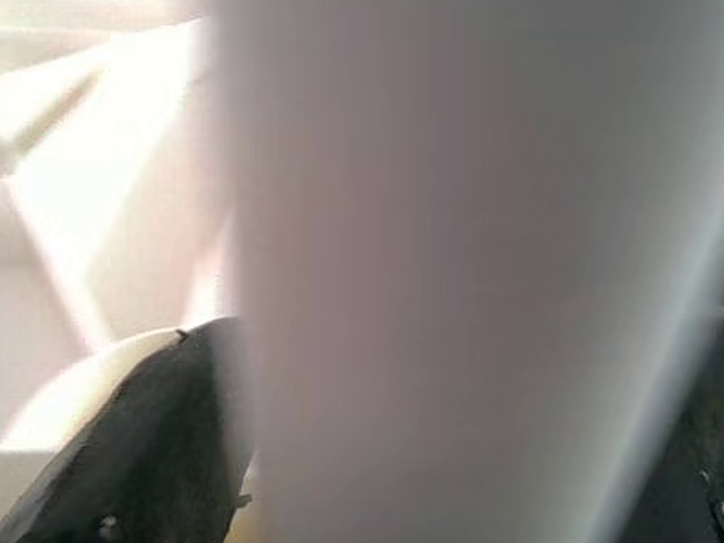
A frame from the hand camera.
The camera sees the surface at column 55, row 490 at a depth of 6 centimeters.
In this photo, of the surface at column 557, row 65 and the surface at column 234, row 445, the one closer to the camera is the surface at column 557, row 65.
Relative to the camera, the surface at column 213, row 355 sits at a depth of 8 centimeters.
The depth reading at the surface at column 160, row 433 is 7 centimeters.
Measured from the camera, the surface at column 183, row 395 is 8 centimeters away.
